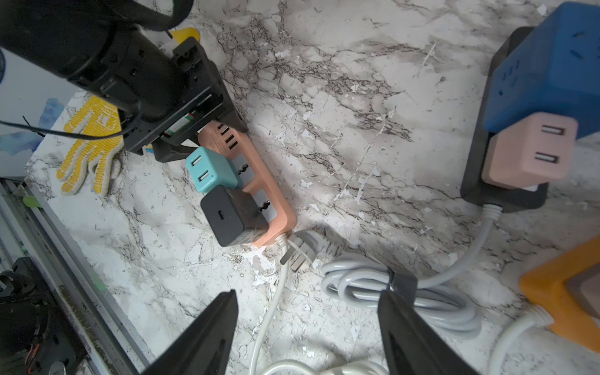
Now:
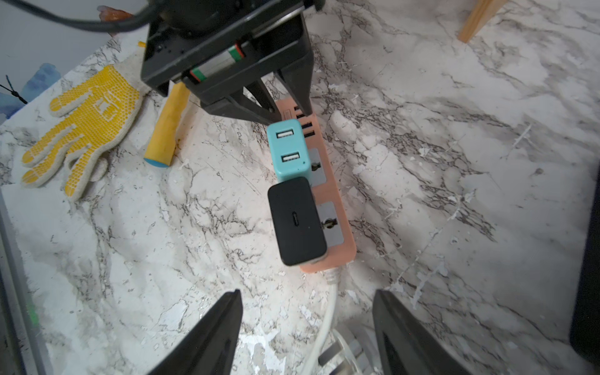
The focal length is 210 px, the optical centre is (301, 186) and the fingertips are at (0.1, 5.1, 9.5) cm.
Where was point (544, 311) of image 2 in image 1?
[449, 180]
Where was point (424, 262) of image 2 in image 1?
[362, 170]
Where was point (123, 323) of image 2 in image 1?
[161, 268]
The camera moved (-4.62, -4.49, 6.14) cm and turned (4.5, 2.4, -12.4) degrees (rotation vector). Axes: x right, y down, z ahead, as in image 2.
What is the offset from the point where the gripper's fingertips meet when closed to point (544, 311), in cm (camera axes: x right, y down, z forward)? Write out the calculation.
In image 1: (449, 180)
Lens distortion: small
With the camera's turn undone = (449, 180) rotated by (-4.5, -2.4, 12.4) degrees = (433, 227)
Disparity in x = 433 - 544 = -111 px
Pixels from centre = 433 - 301 = 132 px
Depth = (focal length * move right - pixels from centre * move ahead) / disparity = (210 * (-4.62) - 132 * 6.14) / (-111) = (-970.2 - 810.48) / (-111) = -1780.68 / (-111) = 16.0 cm
Right of the camera ≈ 18.6 cm
Down from the camera ≈ 9.0 cm
Offset = (right, down, depth) - fingertips = (18.6, 9.0, 16.0) - (0.1, 5.1, 9.5) = (18.5, 3.9, 6.5) cm
Between the fingers? no
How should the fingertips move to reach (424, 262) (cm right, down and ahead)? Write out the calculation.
In image 1: (362, 170)
Lens distortion: small
With the camera's turn undone = (362, 170) rotated by (-4.5, -2.4, 12.4) degrees = (353, 199)
Disparity in x = 353 - 424 = -71 px
Pixels from centre = 353 - 301 = 52 px
Depth = (focal length * move right - pixels from centre * move ahead) / disparity = (210 * (-4.62) - 52 * 6.14) / (-71) = (-970.2 - 319.28) / (-71) = -1289.48 / (-71) = 18.2 cm
Right of the camera ≈ 10.6 cm
Down from the camera ≈ 6.2 cm
Offset = (right, down, depth) - fingertips = (10.6, 6.2, 18.2) - (0.1, 5.1, 9.5) = (10.5, 1.1, 8.7) cm
Between the fingers? no
